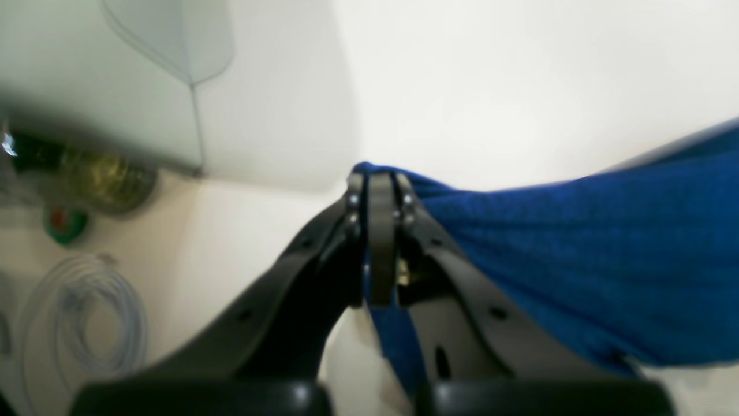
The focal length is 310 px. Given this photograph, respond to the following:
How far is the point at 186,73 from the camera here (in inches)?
12.97

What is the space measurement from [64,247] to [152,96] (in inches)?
10.14

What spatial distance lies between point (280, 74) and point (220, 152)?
0.102m

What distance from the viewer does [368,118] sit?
0.283m

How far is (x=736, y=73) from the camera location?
20.5 centimetres

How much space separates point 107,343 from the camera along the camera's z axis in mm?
343

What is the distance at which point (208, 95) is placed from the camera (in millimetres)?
339

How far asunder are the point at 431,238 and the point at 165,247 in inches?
13.68

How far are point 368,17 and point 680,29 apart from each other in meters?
0.243

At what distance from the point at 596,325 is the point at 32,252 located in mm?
618

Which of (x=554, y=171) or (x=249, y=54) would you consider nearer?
(x=554, y=171)

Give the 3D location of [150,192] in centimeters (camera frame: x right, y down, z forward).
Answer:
(-25.3, -2.1, 35.2)

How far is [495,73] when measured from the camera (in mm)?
253

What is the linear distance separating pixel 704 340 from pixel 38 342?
0.655 m

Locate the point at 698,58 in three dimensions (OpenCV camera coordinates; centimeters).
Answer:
(22.4, -10.6, 21.3)

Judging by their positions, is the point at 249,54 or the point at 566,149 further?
the point at 249,54

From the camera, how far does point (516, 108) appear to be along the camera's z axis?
24.7cm

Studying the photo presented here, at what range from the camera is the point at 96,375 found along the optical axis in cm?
33.7

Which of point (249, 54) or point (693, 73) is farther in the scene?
point (249, 54)

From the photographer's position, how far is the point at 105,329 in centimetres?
34.6

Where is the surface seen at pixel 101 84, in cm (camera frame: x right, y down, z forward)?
(-20.7, -9.6, 23.4)
